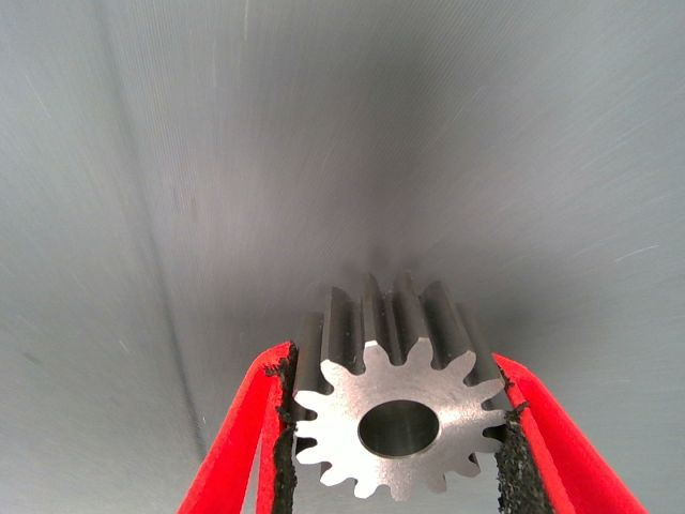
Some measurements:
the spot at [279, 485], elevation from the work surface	5.8 centimeters
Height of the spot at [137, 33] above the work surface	0.0 centimeters
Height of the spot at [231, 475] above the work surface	6.0 centimeters
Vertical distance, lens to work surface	10.3 centimeters
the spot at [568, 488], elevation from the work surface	6.3 centimeters
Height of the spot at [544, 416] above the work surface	5.2 centimeters
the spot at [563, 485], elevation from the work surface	6.3 centimeters
